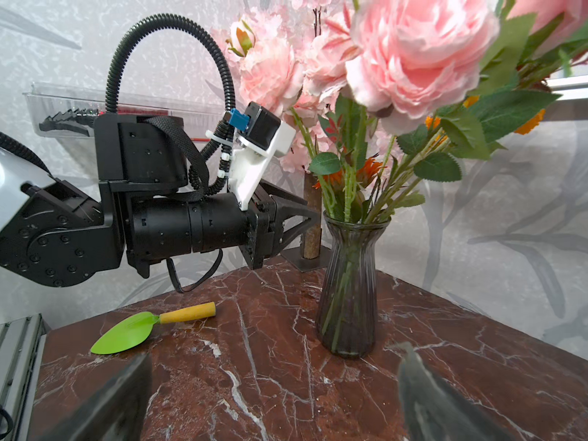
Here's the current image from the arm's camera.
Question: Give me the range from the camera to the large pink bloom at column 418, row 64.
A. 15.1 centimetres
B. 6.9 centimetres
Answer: A.

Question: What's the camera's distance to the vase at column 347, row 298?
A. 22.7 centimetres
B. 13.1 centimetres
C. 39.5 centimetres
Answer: C.

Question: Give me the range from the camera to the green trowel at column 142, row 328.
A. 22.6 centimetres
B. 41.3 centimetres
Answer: B.

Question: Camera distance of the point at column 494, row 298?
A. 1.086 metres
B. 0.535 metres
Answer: B.

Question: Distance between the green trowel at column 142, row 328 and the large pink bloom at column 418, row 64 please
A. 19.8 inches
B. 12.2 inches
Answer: A.

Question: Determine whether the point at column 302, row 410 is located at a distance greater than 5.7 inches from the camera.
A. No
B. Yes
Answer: B.

